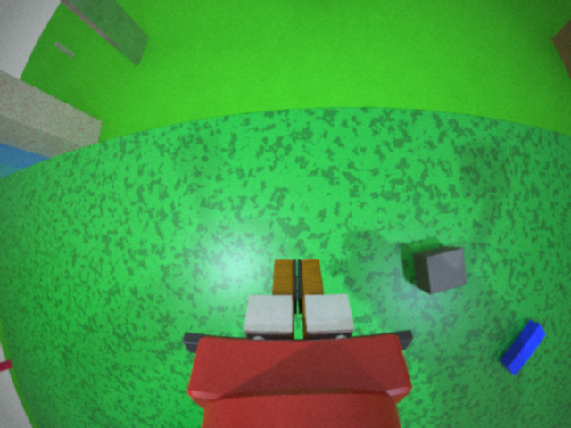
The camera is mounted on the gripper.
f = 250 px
In this image, the depth of point 89,306 is roughly 28.8 centimetres.
The depth at point 94,127 is 122.5 centimetres.
In this photo, of the block at pixel 440,269 and point 124,318, the more distant one is point 124,318.
The real-world distance between point 124,318 and the block at pixel 440,269 is approximately 37.8 centimetres.
The distance from the camera to point 282,89 comes out to 110.7 centimetres.
Point 463,199 lies at roughly 22.5 centimetres from the camera.
